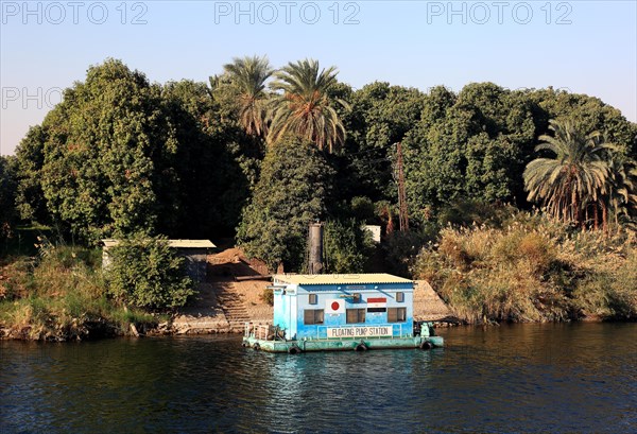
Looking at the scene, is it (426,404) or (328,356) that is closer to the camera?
(426,404)

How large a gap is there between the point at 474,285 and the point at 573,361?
724 inches

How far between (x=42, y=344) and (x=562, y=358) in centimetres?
3154

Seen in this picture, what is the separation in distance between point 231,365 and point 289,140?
1176 inches

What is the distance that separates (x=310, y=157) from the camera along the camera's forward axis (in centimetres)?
6831

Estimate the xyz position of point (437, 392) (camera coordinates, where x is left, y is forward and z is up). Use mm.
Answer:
(-5766, 38156, -8456)

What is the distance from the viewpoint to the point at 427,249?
68812 mm

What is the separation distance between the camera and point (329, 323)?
49094 millimetres

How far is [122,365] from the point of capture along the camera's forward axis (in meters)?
42.8

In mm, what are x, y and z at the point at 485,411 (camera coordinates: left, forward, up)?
(-7378, 34875, -8572)

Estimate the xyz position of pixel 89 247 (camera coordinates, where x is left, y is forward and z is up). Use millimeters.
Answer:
(18868, 65188, -2539)

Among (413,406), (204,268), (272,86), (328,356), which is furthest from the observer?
(272,86)

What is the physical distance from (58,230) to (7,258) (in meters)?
5.94

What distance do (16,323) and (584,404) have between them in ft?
114

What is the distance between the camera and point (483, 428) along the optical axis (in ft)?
106

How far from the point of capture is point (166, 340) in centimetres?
5175

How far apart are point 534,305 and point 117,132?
36716 millimetres

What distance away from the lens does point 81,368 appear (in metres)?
41.7

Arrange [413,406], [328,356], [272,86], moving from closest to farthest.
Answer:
[413,406] → [328,356] → [272,86]

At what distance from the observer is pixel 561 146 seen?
254 ft

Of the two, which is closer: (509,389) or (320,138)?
(509,389)

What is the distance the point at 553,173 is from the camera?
74.8 meters

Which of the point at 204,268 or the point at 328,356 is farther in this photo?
the point at 204,268
